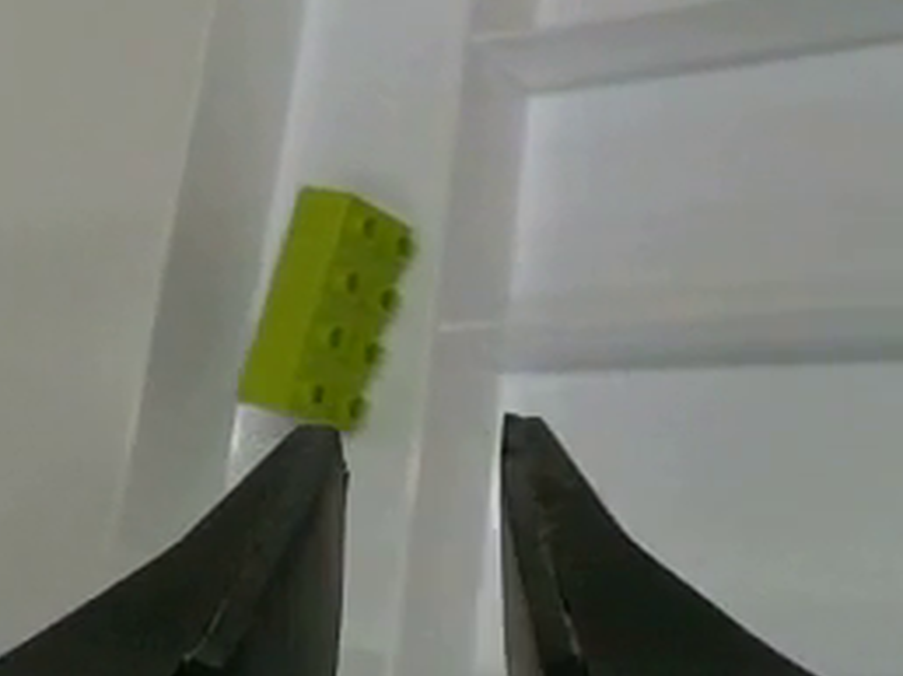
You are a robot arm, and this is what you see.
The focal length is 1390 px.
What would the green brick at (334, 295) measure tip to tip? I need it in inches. About 2.4 in.
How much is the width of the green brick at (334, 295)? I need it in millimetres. About 35 mm.
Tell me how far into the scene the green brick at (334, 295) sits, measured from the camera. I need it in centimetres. About 37.9 cm.
